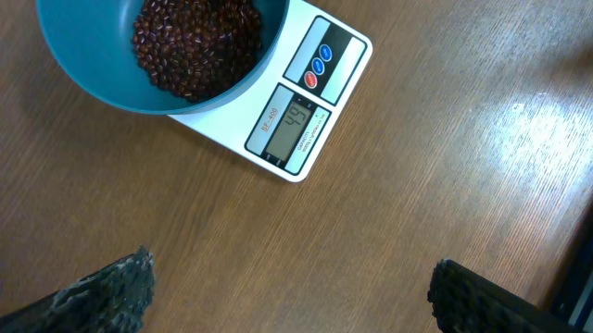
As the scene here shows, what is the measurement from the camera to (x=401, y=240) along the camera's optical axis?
0.933 feet

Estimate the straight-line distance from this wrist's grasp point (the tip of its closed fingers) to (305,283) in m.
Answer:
0.203

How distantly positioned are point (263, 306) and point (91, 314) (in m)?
0.236

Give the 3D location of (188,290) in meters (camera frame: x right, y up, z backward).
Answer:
(-0.103, -0.117, -0.284)

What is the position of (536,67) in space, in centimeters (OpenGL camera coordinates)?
(23.6, 9.8, -29.3)

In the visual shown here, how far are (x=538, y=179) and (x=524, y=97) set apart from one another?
8.1cm

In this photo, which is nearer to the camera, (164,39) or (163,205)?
(164,39)

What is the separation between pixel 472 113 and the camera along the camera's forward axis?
291mm

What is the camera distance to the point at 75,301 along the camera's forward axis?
6.4 centimetres

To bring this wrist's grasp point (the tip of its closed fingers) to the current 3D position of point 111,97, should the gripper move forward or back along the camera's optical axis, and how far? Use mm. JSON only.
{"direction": "forward", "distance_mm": 107}

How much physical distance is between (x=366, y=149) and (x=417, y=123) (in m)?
0.056

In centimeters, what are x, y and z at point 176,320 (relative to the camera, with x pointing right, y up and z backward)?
(-11.4, -14.5, -28.2)

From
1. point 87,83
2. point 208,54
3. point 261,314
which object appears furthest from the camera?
point 261,314

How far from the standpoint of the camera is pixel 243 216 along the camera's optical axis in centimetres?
28.7

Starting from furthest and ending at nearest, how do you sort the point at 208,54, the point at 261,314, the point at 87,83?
the point at 261,314 > the point at 208,54 > the point at 87,83

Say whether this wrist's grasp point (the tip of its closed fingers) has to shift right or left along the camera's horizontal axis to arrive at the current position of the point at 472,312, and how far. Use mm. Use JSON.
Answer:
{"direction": "right", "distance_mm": 47}

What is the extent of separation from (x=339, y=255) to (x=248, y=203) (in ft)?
0.325

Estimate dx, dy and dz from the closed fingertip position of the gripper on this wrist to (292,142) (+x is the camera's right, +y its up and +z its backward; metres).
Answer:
(-0.004, 0.056, -0.179)

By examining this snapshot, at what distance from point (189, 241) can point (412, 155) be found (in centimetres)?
22.9

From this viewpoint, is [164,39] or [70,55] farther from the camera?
[164,39]

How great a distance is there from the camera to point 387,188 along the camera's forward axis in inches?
11.33

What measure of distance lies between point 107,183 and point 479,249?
363 mm

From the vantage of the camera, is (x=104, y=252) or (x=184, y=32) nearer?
(x=184, y=32)

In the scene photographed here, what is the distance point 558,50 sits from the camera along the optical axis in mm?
294

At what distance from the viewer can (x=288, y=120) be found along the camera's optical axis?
0.274 metres

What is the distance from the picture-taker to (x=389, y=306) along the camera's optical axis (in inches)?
11.04

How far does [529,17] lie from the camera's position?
296 mm
